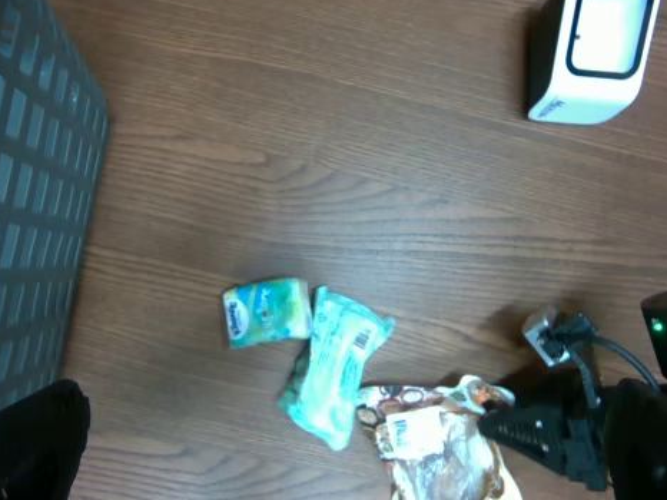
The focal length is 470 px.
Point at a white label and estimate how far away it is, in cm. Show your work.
Pixel: (414, 427)
Edge pixels: (390, 438), (442, 430)
Span in pixels = √((442 − 390)² + (438 − 430)²) = 53 px
Real span ≈ 4.9 cm
Depth = focal length × real span / span in pixels = 470 × 4.9 / 53 = 43.5 cm
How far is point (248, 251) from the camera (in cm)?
44.5
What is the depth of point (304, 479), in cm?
43.9
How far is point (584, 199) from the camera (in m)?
0.48
